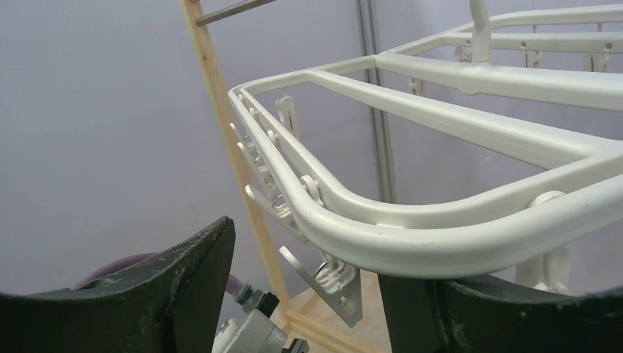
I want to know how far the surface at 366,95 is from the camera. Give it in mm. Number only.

238

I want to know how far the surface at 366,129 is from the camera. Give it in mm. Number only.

775

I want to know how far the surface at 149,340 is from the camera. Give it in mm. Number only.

70

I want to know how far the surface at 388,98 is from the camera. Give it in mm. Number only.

212

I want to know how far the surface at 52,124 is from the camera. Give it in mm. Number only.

462

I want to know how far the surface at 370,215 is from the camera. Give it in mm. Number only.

90

